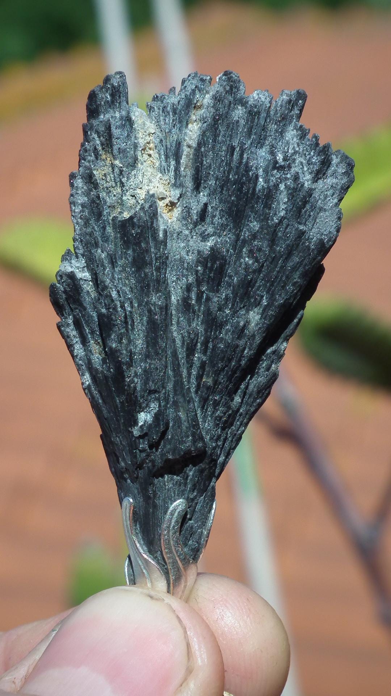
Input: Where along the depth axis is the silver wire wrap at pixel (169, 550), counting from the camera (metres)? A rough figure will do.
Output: Approximately 0.10 m
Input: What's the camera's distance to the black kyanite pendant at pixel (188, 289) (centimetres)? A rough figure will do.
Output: Approximately 10 cm
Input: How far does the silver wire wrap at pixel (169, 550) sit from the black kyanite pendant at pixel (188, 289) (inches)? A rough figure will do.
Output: Approximately 1 in
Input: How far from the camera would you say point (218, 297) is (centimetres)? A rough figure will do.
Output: Approximately 10 cm
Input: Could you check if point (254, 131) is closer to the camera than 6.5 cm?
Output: No
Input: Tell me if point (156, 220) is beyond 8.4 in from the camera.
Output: No
